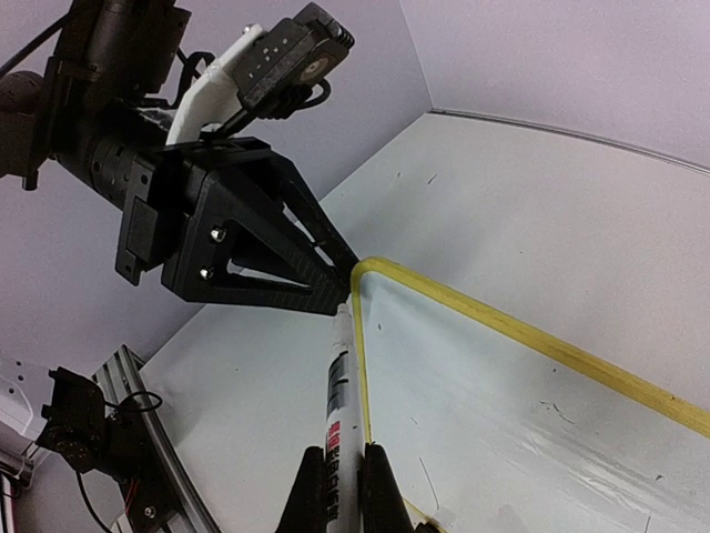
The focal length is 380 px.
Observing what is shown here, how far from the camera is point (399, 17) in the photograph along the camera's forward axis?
0.623 metres

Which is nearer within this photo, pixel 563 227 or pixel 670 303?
pixel 670 303

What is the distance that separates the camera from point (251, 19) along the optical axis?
0.467 meters

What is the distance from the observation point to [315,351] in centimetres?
42.7

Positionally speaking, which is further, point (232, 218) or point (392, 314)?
point (392, 314)

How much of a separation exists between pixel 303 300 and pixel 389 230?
361mm

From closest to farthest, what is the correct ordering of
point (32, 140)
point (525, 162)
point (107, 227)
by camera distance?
point (32, 140)
point (107, 227)
point (525, 162)

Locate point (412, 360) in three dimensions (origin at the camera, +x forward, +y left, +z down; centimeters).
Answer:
(18.2, -3.2, 4.6)

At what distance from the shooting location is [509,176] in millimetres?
503

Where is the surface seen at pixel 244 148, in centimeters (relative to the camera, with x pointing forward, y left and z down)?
(19.8, 5.6, -6.5)

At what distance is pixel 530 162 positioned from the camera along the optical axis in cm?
50.6

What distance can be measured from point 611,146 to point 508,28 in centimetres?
24.9

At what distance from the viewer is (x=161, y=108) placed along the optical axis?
0.197 metres

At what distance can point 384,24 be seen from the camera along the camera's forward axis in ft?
2.004

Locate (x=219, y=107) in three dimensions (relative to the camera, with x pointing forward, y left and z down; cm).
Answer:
(16.0, 6.0, -7.4)

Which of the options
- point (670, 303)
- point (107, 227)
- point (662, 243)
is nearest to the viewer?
point (670, 303)

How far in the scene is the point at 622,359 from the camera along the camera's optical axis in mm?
280

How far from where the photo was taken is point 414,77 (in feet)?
2.297

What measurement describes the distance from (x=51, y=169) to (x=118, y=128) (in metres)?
0.327

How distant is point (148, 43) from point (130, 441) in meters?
0.410

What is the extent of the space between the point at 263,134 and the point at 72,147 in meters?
0.402

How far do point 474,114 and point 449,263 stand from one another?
39.5 centimetres

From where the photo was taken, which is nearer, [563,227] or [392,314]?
[392,314]
